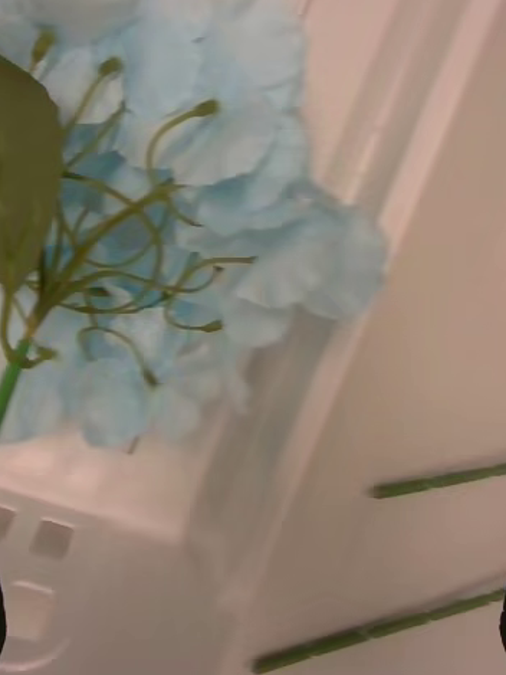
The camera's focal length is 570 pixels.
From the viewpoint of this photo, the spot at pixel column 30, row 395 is 24 cm away.
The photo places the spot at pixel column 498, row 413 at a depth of 29 cm.
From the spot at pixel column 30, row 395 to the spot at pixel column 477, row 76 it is 25 cm.
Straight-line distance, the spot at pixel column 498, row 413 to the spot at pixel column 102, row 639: 21 cm.
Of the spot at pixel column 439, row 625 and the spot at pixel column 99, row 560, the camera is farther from the spot at pixel column 439, row 625.
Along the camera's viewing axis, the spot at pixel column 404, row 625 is 31 cm out.
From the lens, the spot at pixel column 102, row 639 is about 20 cm away.
